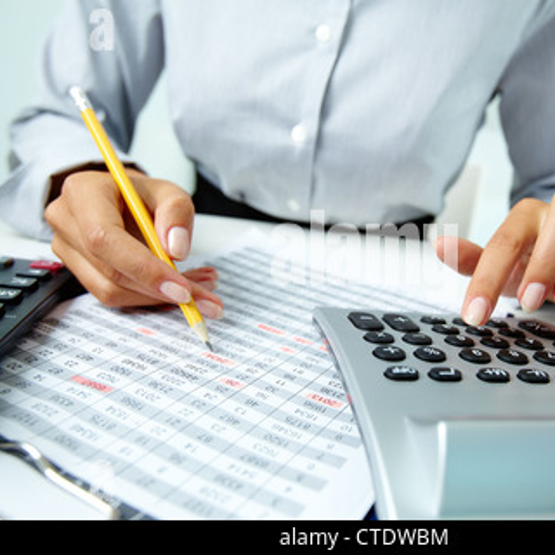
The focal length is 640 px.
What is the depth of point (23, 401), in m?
0.25
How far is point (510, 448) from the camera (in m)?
0.22
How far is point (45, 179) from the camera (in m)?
0.42
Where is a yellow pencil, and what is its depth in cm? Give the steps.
Position in the image: (132, 202)
Opposite edges: (73, 87), (208, 347)
Size in the image = sqrt((208 - 73)^2 + (347 - 87)^2) = 293 px
Real size: about 16.0 cm
Depth = focal length * real size / size in the image = 640 * 16.0 / 293 = 34.9 cm
